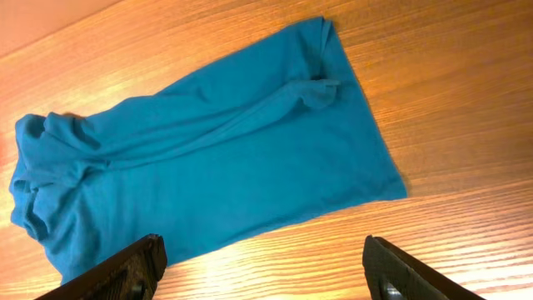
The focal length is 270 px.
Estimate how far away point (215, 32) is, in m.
0.492
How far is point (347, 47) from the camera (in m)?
0.433
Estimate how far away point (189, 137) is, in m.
0.481
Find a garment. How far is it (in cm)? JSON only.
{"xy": [219, 159], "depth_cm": 47.3}
